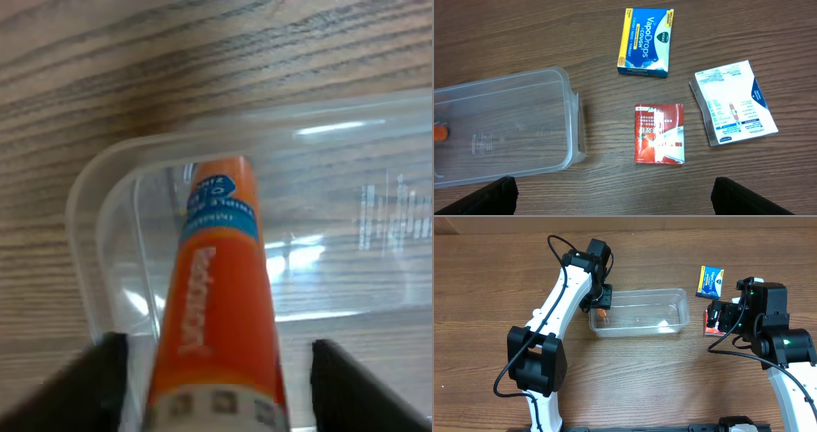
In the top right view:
Q1. What lateral offset do the fingertips have to make up to be aligned with the white box at [733, 102]? Reply in plain English.
A1. From here, 6.6 inches to the right.

Q2. Would the gripper still be short of the white box at [733, 102] after advancing 19 inches in the direction it points?
A2. No.

Q3. gripper pushed 15 inches where it points... still short of the red packet at [659, 133]?
A3. No.

Q4. How far left/right must the TCP travel to sit in line with the red packet at [659, 133]? Reply in plain English.
A4. Around 2.7 inches to the right.

